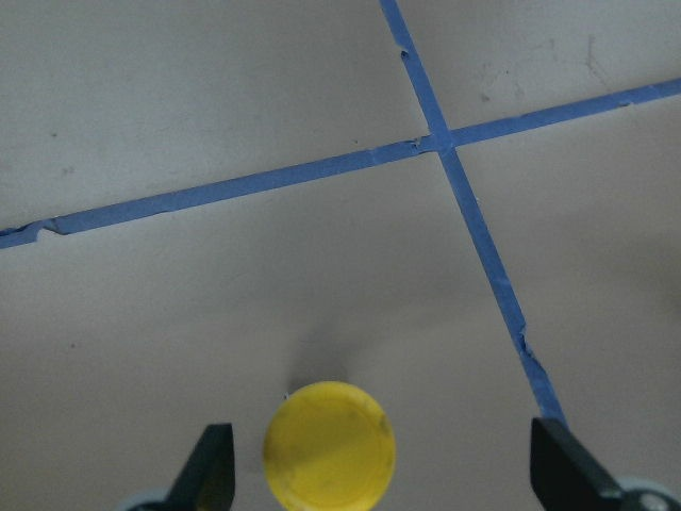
[request] Which side of the fingers is the yellow cap on, and how far over?
[reply] Left 0.016 m.
[request] How far in front of the end effector tip, along its axis, is the yellow cap?
[reply] 0.006 m.
